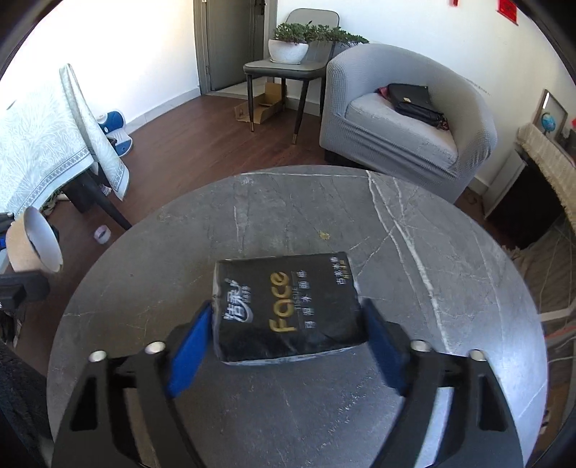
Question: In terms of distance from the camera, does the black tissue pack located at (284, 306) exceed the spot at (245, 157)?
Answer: nope

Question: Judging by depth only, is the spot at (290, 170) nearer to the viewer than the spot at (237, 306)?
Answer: nope

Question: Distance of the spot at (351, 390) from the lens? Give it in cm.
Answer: 9.7 centimeters

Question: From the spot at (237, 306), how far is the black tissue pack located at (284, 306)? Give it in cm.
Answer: 2.2 centimeters

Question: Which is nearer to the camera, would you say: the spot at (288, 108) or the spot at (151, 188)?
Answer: the spot at (151, 188)

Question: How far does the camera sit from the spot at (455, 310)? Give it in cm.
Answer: 12.3 centimeters

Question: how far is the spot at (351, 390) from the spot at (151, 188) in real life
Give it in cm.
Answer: 113.5 centimeters

